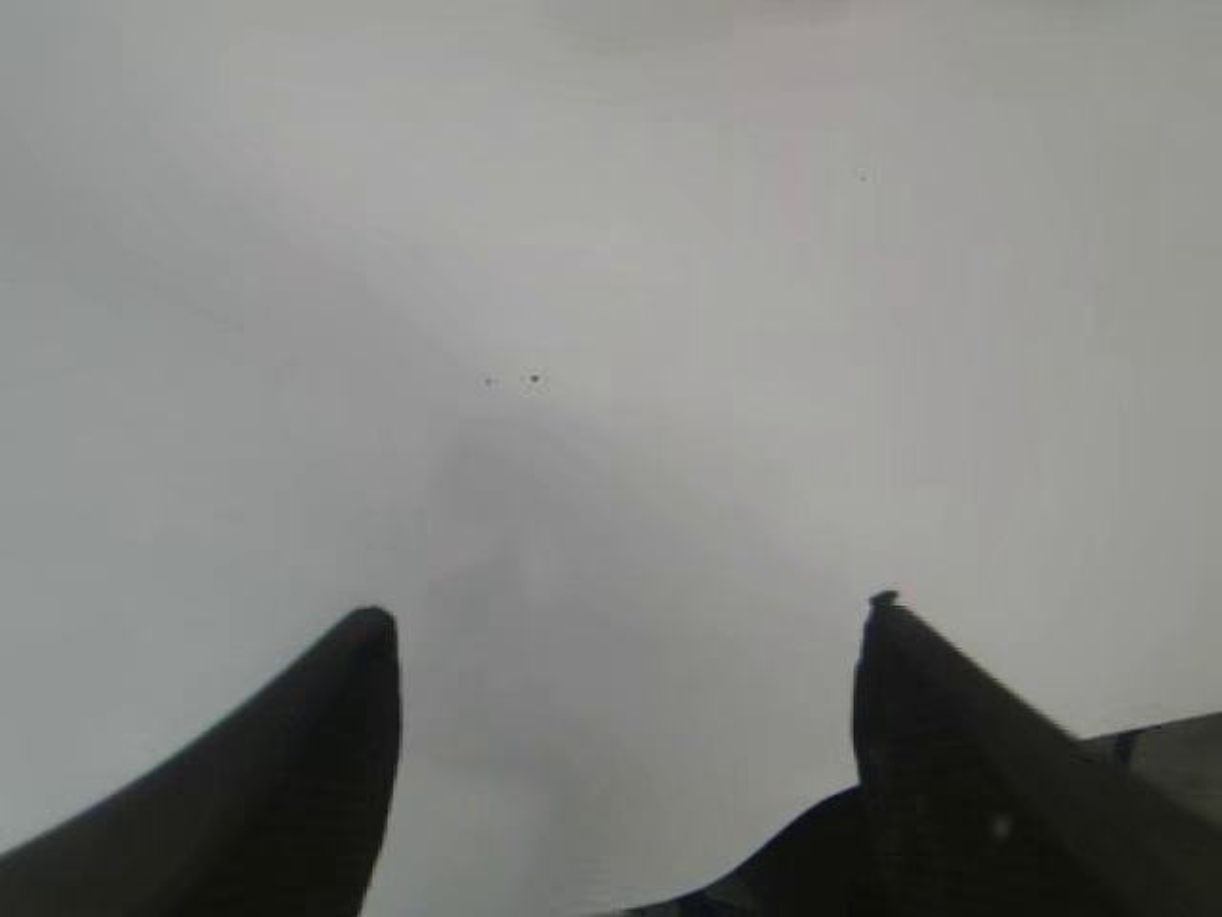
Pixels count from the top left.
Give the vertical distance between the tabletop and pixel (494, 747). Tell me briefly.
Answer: It's 0.0 centimetres up.
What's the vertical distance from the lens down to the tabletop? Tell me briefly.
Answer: The camera is at 23.6 centimetres.
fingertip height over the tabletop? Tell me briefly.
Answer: The drop is 12.7 centimetres.
